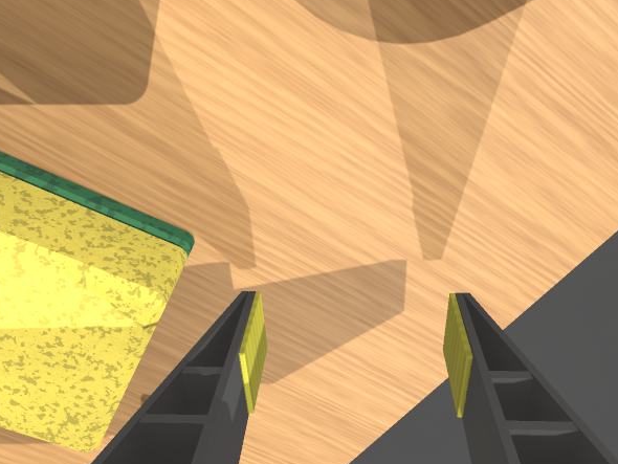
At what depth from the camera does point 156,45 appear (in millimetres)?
100

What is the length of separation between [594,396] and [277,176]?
0.120 meters

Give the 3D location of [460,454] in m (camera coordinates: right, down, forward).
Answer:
(0.051, 0.075, 0.164)

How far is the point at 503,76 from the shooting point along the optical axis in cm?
10.0

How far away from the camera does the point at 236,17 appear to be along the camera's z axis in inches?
3.78

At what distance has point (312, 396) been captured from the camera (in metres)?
0.152

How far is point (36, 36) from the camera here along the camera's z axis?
10.0 centimetres

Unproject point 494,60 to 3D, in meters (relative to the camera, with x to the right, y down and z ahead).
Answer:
(0.039, -0.036, 0.098)

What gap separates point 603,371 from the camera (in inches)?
5.61

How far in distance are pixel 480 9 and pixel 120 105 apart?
78mm

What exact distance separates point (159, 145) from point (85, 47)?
0.024 meters

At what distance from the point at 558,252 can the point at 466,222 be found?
26 millimetres

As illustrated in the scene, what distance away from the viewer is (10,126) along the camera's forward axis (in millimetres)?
110

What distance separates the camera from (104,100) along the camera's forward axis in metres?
0.106
